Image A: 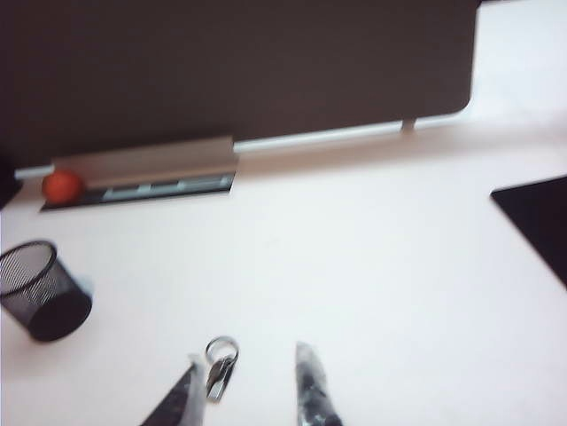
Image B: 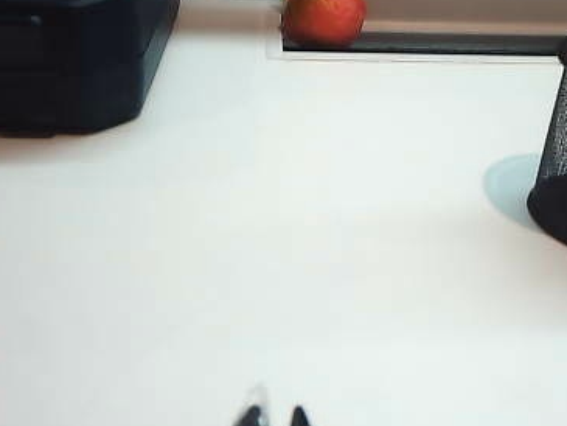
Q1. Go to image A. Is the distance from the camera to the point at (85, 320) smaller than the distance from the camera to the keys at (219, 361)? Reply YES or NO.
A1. NO

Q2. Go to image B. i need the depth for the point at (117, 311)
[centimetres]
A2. 33.8

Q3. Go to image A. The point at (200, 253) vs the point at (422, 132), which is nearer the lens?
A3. point at (200, 253)

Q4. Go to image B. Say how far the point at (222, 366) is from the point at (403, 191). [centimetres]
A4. 16.7

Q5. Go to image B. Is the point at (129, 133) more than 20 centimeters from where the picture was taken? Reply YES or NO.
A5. YES

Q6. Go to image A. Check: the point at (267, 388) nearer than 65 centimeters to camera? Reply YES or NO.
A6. YES

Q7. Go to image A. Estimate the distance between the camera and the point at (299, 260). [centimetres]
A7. 54.0

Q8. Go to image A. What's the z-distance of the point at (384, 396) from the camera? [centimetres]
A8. 38.2

